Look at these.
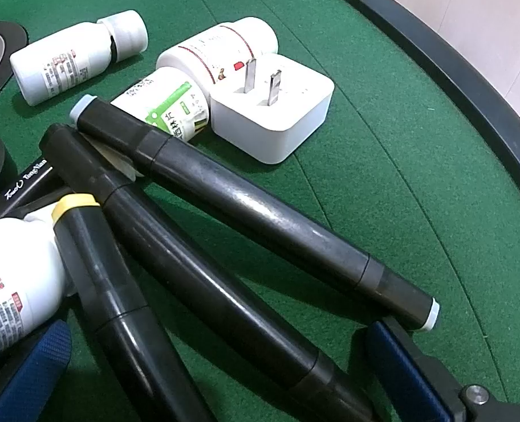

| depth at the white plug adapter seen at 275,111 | 13.4 cm |
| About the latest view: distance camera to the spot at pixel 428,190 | 15.5 cm |
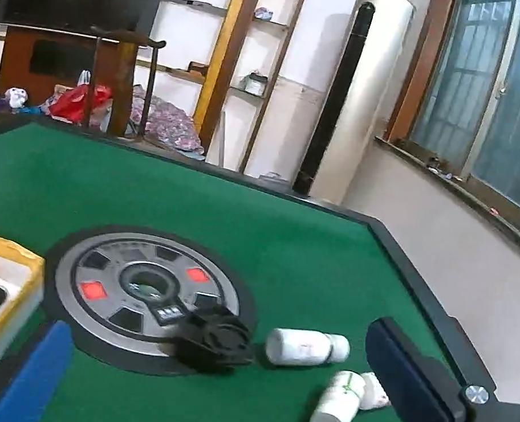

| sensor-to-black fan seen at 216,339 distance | 27.8 cm |
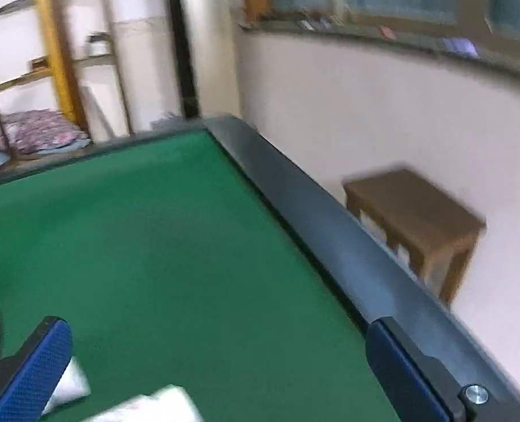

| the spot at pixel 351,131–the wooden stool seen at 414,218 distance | 54.7 cm |
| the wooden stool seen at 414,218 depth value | 81.2 cm |
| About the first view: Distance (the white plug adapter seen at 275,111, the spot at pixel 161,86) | 4.7 cm |
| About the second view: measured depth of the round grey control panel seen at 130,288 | 33.0 cm |
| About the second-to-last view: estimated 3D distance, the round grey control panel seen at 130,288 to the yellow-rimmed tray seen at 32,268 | 10.6 cm |
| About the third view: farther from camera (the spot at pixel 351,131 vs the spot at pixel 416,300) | the spot at pixel 351,131 |
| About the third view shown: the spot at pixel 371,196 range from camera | 90.6 cm |
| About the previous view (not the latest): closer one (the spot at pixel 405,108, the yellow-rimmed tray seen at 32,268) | the yellow-rimmed tray seen at 32,268 |
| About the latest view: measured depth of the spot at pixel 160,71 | 200.3 cm |
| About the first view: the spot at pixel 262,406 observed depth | 9.9 cm |
